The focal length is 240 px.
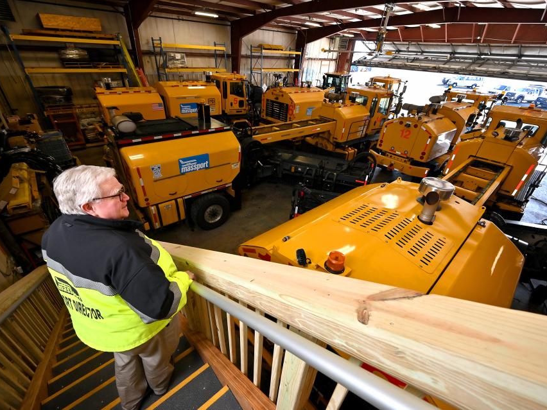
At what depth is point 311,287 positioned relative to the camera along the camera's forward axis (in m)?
0.95

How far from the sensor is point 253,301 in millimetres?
1146

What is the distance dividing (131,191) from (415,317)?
4.98 meters

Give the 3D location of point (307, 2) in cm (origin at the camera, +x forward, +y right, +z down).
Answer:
(997, 139, -824)

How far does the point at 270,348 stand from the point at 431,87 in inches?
1321

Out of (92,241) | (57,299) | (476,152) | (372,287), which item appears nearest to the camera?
(372,287)

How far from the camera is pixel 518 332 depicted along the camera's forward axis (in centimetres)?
55

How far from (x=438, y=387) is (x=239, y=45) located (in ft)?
52.2

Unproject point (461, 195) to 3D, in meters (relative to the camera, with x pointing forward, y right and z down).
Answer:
(3.73, 2.85, -0.15)

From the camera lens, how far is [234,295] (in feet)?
4.16

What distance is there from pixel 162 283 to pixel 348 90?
9.52 meters

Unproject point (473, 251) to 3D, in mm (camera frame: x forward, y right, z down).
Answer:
(2074, 1679, 388)

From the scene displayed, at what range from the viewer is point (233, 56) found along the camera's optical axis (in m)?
13.8

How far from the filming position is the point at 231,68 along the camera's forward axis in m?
14.2

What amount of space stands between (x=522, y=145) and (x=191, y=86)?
9225 millimetres

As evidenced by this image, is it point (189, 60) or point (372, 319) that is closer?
point (372, 319)

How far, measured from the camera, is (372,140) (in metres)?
10.1

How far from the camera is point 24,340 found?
213 centimetres

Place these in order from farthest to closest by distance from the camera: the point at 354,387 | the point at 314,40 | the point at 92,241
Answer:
the point at 314,40, the point at 92,241, the point at 354,387

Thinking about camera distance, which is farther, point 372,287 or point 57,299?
point 57,299

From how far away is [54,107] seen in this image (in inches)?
334

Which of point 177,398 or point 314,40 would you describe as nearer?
point 177,398

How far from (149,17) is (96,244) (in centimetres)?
1384
